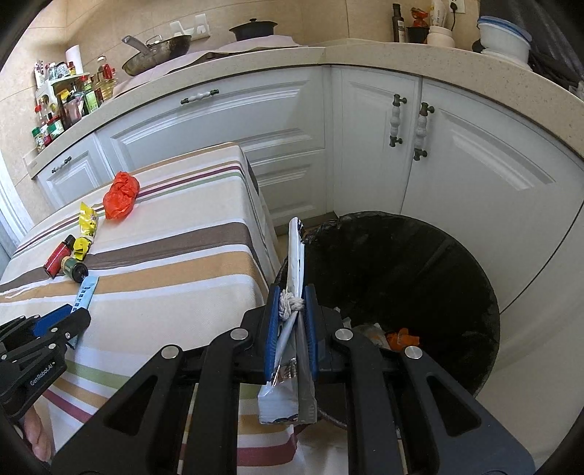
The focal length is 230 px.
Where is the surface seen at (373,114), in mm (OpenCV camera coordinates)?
(199, -303, 481)

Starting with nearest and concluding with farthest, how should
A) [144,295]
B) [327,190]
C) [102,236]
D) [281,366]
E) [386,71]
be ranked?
[281,366], [144,295], [102,236], [386,71], [327,190]

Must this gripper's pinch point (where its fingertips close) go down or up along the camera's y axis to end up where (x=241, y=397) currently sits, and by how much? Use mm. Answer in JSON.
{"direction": "down", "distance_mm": 51}

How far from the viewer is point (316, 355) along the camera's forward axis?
6.8 centimetres

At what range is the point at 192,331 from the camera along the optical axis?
0.128 m

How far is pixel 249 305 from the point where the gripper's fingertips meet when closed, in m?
0.034

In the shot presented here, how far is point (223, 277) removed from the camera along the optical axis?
0.522 ft

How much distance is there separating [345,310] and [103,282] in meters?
0.361

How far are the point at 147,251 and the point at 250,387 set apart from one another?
0.161m

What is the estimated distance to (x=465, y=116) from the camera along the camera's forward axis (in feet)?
0.777

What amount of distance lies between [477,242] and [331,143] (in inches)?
24.29

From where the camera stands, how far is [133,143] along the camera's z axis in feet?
1.811

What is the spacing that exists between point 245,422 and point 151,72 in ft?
3.080

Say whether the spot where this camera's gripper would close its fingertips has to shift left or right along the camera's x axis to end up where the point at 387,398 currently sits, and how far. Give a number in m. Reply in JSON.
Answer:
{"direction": "right", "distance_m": 0.024}

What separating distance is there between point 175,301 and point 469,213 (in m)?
0.426

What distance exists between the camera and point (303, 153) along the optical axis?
77.3 cm

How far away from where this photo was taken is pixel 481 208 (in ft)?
0.882

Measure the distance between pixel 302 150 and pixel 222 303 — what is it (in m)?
0.719

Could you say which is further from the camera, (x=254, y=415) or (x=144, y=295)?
(x=144, y=295)

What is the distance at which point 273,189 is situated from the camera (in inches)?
33.36

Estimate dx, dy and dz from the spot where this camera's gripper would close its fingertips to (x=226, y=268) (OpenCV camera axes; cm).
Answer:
(-5.2, -1.2, 3.6)

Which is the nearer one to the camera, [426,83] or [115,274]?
[115,274]

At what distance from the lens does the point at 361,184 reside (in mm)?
667

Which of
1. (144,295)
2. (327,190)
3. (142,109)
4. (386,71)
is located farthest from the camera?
(327,190)

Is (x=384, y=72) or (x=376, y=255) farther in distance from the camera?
(x=384, y=72)

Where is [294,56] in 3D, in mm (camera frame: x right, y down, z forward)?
(2, -533, 512)

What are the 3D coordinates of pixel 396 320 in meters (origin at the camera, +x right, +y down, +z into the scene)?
(0.172, 0.141, 0.330)
